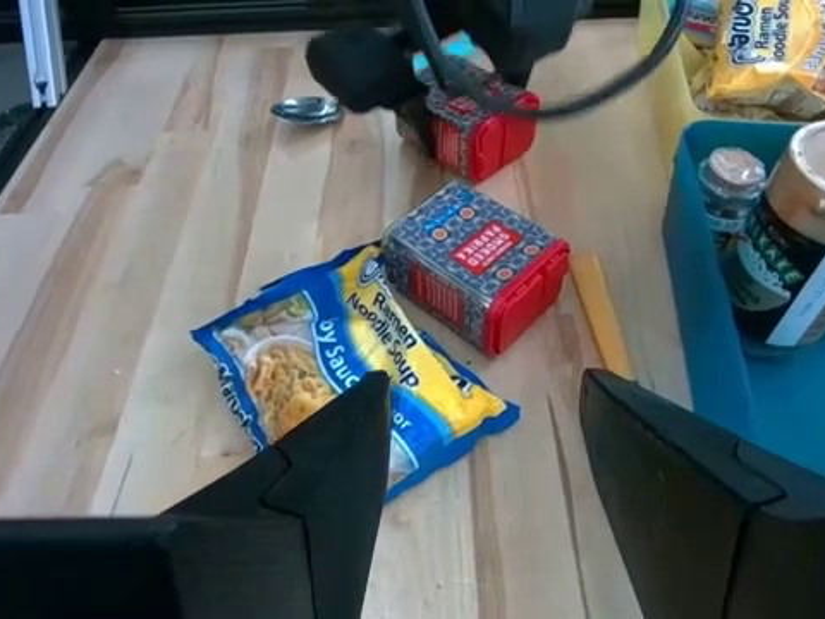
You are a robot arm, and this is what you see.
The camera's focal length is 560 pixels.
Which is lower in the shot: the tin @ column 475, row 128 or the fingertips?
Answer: the fingertips
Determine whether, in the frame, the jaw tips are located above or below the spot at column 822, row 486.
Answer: above
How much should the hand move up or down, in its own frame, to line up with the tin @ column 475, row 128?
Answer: up by 1.5 in
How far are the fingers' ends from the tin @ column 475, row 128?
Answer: ~11.2 in
